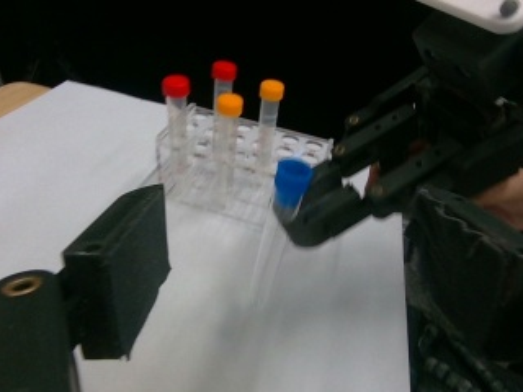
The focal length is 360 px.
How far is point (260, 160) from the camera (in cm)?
35.2
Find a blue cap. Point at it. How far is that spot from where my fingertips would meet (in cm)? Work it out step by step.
Where the fingertips would meet: at (285, 220), depth ≈ 11.4 cm
Blue cap: at (295, 170), depth ≈ 16.7 cm
Ahead = object depth − fingertip depth = 16.7 − 11.4 = 5.3 cm
Right of the fingertips ≈ 0.9 cm
Down from the fingertips ≈ -2.0 cm
Total distance = √(ahead² + right² + down²) = √(5.3² + 0.9² + (-2.0)²) = 5.7 cm
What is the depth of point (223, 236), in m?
0.339
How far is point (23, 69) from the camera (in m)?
1.285
